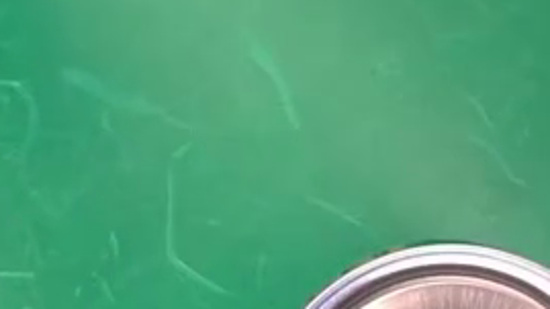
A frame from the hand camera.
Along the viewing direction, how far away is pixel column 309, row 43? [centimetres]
approximately 23.6 cm
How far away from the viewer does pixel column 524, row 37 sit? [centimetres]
approximately 22.4 cm
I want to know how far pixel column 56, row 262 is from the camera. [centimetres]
approximately 23.9 cm
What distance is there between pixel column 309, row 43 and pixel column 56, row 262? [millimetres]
approximately 116 mm
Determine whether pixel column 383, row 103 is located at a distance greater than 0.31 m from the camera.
no
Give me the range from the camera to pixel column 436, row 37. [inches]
approximately 9.0 in
